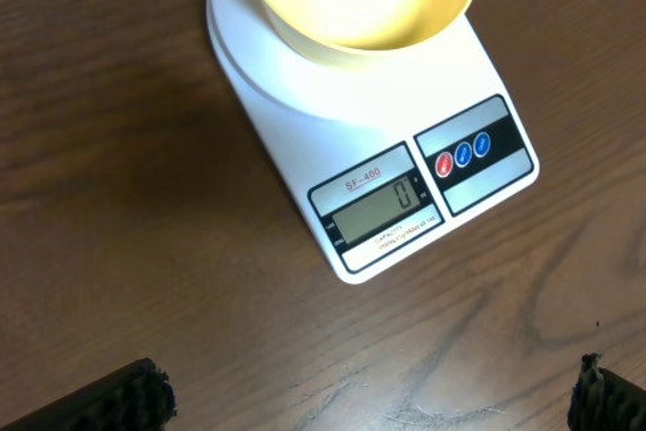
**Question:** Compute the x-y correction (gripper frame, no approach) needed to point the gripper at the yellow scoop. A rough figure will do. Reply in plain English.
**Answer:** 1 inch left and 3 inches up, then it's aligned.

**Question:** How far is the scale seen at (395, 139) beyond where the jaws currently end, along the gripper axis? A rough figure will do. Reply in plain English.
**Answer:** Estimated 7 inches.

**Question:** How far forward along the gripper's pointing direction does the yellow scoop sit relative to the gripper's fingertips? A rough figure will do. Reply in plain English.
**Answer:** 8 inches forward.

**Question:** Relative to the gripper, is the scale on the left? True or false?
**Answer:** False

